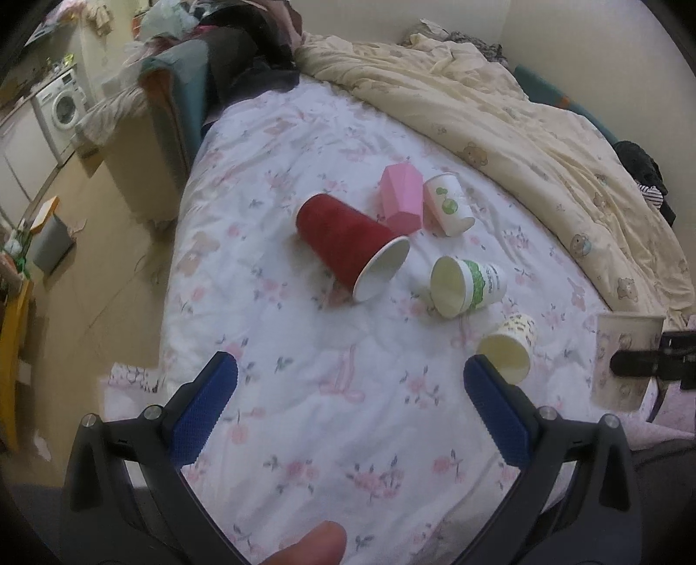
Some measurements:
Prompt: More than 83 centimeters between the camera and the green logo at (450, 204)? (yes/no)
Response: No

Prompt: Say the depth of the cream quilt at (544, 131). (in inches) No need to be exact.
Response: 23 inches

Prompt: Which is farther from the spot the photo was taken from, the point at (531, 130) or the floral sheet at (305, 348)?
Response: The point at (531, 130)

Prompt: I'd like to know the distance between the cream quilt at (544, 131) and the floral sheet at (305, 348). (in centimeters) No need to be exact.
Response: 92 centimeters

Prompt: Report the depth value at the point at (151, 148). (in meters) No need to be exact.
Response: 0.51 meters

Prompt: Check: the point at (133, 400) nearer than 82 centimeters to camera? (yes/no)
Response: Yes

